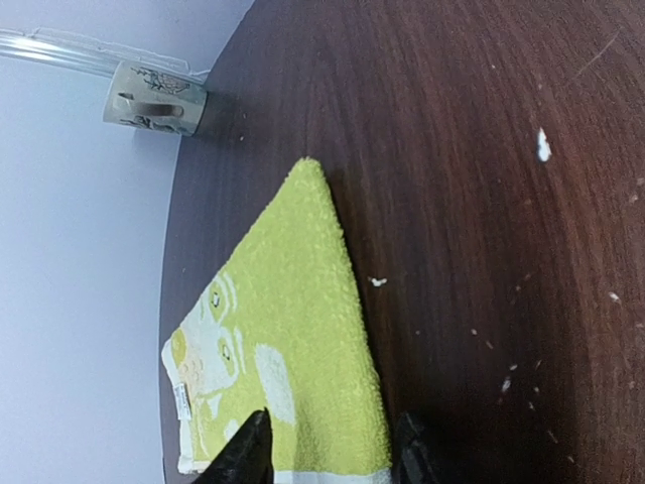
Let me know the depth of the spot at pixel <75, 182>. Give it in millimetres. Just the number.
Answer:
422
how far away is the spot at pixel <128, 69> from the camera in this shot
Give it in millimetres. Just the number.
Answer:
352
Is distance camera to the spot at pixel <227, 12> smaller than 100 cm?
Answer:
yes
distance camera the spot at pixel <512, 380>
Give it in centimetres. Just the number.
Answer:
7.2
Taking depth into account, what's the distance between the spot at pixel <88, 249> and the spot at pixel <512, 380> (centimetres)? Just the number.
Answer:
53.9
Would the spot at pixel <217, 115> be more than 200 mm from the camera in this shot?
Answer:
yes
